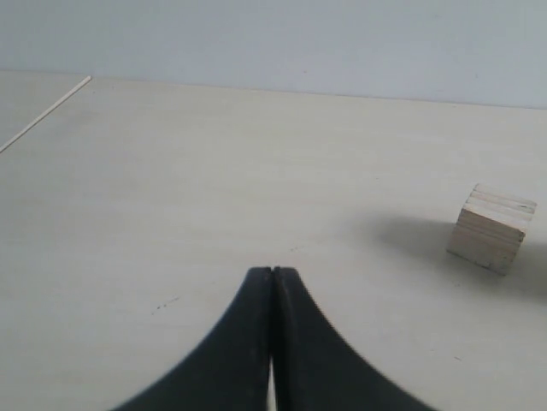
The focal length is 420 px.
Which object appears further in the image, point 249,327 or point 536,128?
point 536,128

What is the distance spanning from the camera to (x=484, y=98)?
25.51 inches

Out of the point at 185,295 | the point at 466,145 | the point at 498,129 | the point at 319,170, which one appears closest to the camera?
the point at 185,295

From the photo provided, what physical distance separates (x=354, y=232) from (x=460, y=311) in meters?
0.111

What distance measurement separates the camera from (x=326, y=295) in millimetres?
337

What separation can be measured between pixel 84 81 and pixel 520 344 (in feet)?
2.173

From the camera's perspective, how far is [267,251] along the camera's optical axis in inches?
14.84

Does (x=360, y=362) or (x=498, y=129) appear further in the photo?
(x=498, y=129)

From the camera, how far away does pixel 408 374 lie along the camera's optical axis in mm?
286

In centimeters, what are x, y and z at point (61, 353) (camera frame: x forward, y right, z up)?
(29.2, -14.4, -11.4)

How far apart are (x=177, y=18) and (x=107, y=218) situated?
350 millimetres

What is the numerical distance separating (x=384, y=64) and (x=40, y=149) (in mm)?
480

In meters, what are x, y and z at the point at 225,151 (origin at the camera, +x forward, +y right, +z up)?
(0.516, -0.057, 0.043)

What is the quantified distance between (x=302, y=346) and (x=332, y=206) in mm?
360

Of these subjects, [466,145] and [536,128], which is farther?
[536,128]

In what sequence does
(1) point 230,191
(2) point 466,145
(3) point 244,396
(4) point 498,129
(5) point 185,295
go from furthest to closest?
(4) point 498,129
(2) point 466,145
(1) point 230,191
(5) point 185,295
(3) point 244,396

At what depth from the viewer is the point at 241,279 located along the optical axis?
1.145 feet

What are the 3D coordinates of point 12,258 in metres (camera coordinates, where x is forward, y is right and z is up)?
(0.363, -0.221, -0.061)

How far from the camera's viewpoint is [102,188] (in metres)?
0.445

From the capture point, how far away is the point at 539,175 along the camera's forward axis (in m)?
0.488

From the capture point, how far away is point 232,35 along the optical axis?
0.627 metres

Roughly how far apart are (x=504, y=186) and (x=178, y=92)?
1.526 ft

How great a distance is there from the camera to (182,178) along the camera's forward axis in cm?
46.6
